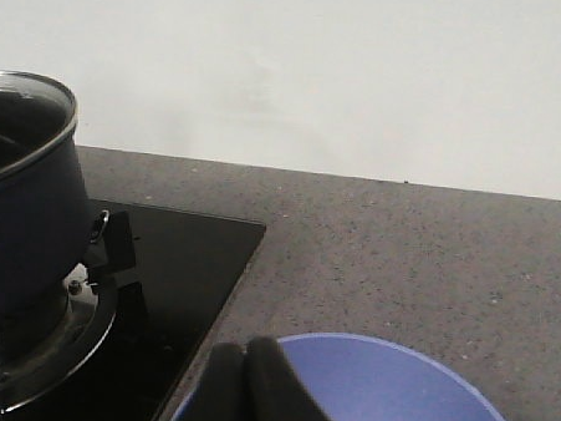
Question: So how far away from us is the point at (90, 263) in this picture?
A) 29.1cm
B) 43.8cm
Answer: B

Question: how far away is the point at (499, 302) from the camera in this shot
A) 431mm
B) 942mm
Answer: A

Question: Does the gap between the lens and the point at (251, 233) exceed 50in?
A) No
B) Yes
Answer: A

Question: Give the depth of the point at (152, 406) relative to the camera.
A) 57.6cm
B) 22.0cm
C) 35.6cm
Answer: C

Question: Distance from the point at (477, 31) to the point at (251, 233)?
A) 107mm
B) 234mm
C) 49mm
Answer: B

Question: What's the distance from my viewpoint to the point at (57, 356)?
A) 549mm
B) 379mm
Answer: B

